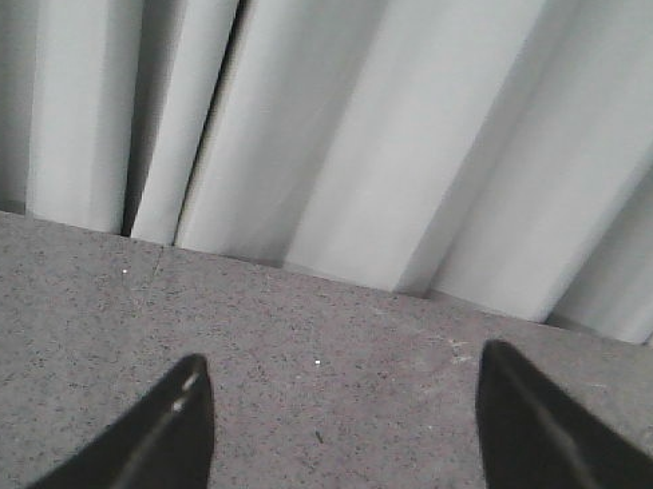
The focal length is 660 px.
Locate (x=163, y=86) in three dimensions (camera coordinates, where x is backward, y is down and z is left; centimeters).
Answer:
(-55.9, -13.5, 13.8)

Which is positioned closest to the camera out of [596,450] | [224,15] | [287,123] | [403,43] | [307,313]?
[596,450]

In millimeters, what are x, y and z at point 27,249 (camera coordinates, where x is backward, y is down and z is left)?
(-606, 4, 270)

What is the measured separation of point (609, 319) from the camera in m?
0.74

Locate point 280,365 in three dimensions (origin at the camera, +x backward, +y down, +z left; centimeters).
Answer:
(-58.3, 10.6, 4.0)

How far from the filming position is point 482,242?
0.70 metres

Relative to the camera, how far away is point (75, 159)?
1.953 ft

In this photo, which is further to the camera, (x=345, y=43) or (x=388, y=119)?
(x=388, y=119)

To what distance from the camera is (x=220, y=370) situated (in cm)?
56.1

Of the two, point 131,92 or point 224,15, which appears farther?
point 131,92

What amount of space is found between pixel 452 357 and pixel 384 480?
0.537 ft

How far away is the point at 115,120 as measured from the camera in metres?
0.57

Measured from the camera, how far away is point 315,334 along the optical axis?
62.1cm

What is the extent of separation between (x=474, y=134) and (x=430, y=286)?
0.22 meters

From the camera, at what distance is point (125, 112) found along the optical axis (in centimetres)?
57.1

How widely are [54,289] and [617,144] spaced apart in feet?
1.70

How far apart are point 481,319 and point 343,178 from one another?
0.22 metres

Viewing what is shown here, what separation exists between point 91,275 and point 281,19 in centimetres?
28.4

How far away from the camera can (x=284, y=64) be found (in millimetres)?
546

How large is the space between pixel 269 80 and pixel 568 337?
0.43 m

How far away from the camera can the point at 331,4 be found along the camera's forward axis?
0.53 m

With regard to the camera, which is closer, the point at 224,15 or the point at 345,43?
the point at 224,15

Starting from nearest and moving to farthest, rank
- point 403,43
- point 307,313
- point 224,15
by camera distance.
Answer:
point 224,15
point 403,43
point 307,313
